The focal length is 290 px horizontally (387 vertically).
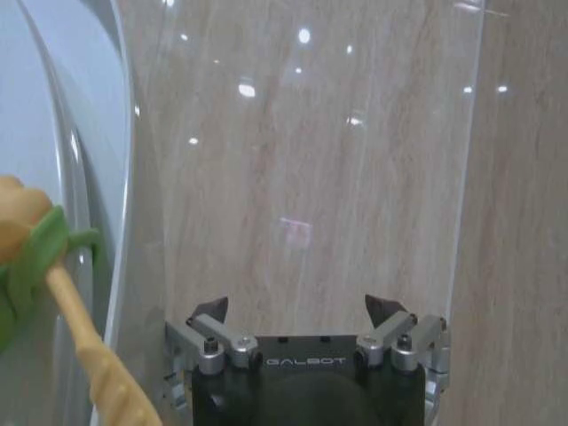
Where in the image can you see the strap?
(40, 266)

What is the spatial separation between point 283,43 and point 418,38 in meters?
0.201

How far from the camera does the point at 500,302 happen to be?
0.340 m

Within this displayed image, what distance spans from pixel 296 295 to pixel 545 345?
10.11 inches

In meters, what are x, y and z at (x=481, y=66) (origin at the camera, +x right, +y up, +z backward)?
(0.286, 0.168, -0.421)

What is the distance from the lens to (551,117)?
33.5cm

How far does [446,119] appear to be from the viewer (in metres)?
0.411

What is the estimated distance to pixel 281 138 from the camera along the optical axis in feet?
1.330

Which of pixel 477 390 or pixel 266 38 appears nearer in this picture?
pixel 477 390

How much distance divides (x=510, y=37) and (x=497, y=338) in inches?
13.05

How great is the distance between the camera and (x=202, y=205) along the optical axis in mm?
396

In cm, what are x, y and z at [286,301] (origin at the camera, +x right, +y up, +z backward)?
(-0.1, -8.2, -37.8)

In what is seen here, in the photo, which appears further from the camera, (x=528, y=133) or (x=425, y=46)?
(x=425, y=46)

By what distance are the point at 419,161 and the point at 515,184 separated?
0.372 ft

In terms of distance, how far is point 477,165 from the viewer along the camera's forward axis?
1.319 feet

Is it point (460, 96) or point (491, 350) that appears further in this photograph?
point (460, 96)

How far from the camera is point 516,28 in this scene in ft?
1.387

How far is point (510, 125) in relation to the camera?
15.31 inches
